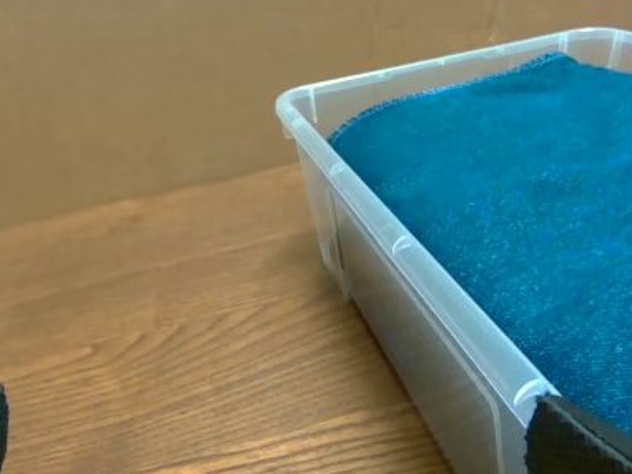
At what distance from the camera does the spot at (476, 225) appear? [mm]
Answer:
Depth: 244 millimeters.
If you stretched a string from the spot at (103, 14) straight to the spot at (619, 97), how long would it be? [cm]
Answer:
44.5 centimeters or so.
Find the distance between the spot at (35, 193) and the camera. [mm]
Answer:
It's about 567 millimeters away.
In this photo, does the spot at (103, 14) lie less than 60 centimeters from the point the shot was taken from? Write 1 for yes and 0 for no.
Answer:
1
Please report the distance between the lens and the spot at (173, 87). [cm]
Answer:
The camera is 55.7 centimeters from the spot at (173, 87).
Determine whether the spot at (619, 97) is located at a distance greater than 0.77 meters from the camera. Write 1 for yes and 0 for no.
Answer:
0
